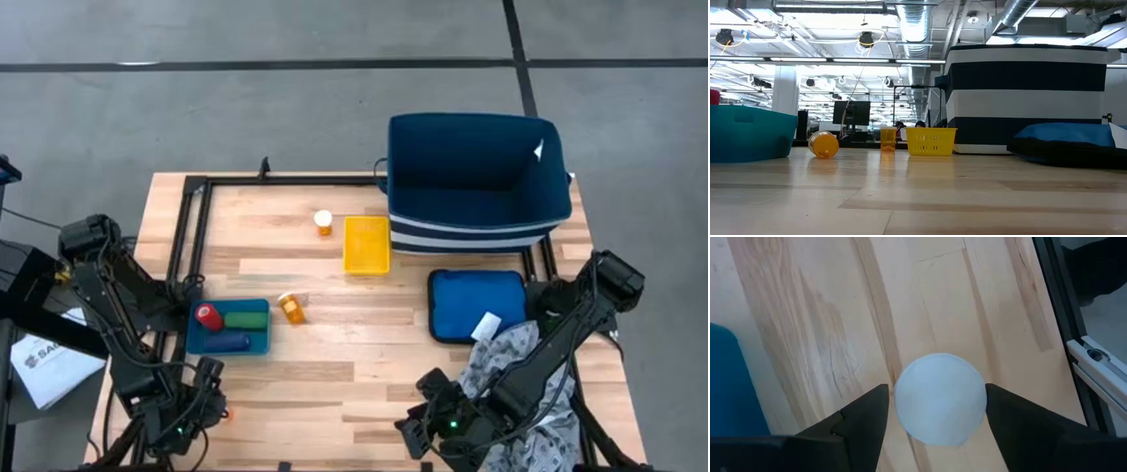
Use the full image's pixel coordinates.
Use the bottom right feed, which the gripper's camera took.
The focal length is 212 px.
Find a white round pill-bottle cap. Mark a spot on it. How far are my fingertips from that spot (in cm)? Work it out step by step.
Where the fingertips would meet: at (939, 393), depth ≈ 11.0 cm
White round pill-bottle cap: at (939, 408), depth ≈ 10.4 cm
Forward = object depth - fingertip depth = 10.4 - 11.0 = -0.6 cm
Right of the fingertips ≈ 0.0 cm
Down from the fingertips ≈ 0.6 cm
Total distance = √(forward² + right² + down²) = √((-0.6)² + 0.0² + 0.6²) = 0.8 cm
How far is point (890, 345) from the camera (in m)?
0.173
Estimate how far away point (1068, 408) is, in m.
0.177
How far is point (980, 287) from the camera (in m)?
0.176
